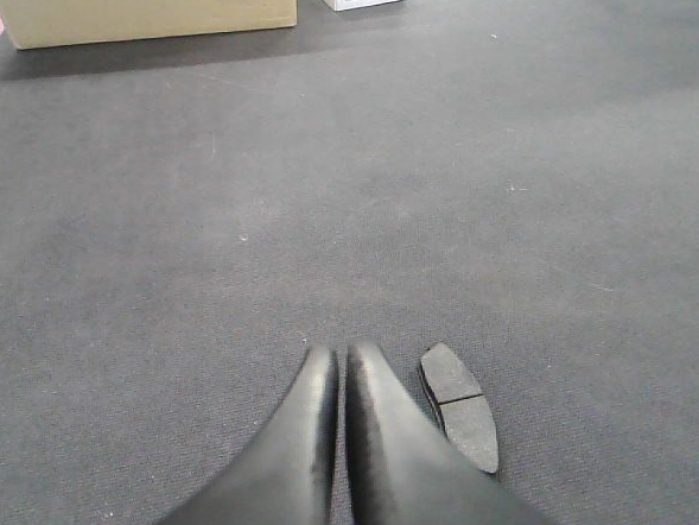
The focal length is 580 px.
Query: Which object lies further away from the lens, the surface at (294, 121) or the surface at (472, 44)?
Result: the surface at (472, 44)
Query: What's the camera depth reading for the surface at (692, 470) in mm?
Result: 374 mm
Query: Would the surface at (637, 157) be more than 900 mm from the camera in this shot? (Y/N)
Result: N
